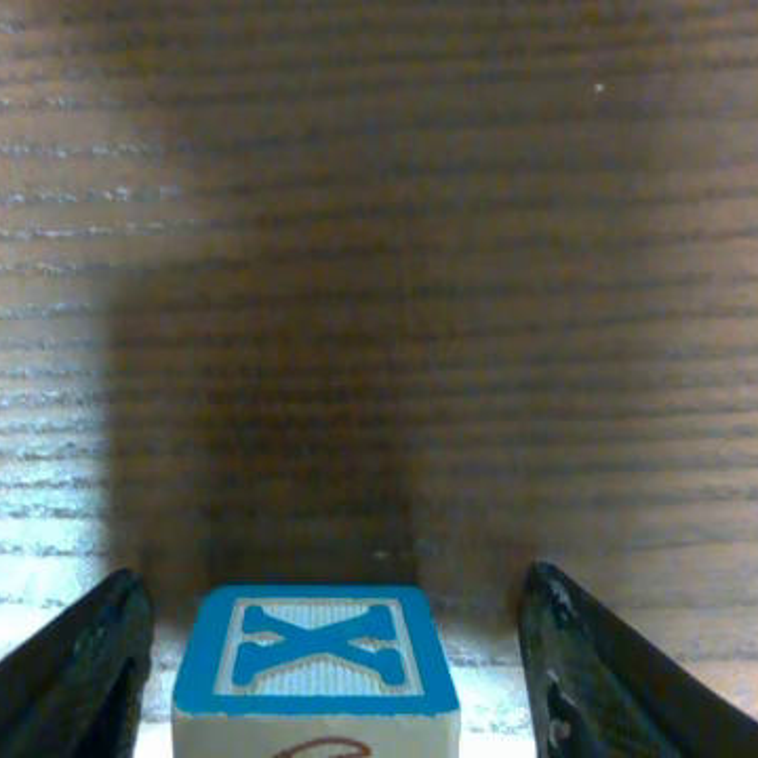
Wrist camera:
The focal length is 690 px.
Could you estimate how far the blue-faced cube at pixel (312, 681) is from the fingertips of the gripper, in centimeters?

About 2.1 cm.

